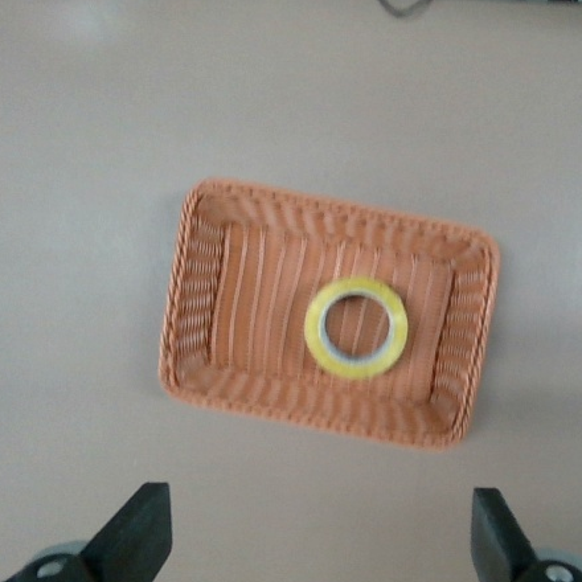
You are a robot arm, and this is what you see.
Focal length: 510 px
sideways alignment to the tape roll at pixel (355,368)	Right: 1 cm.
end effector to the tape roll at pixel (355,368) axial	42 cm.
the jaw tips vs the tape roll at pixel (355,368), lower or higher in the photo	Lower.
